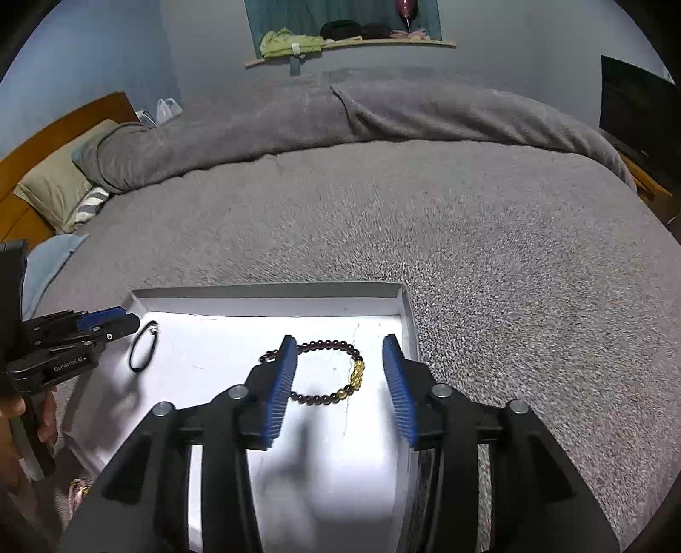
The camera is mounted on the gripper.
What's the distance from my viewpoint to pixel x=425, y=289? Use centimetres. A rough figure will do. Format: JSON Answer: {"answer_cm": 21}
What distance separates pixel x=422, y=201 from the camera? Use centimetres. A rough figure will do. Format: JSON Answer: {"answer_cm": 30}
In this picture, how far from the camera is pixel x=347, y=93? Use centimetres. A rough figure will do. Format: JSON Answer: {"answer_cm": 47}
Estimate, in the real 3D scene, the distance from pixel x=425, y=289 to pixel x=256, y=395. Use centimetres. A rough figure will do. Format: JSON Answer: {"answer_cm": 16}
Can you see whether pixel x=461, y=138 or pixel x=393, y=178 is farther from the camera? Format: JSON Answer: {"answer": "pixel x=461, y=138"}
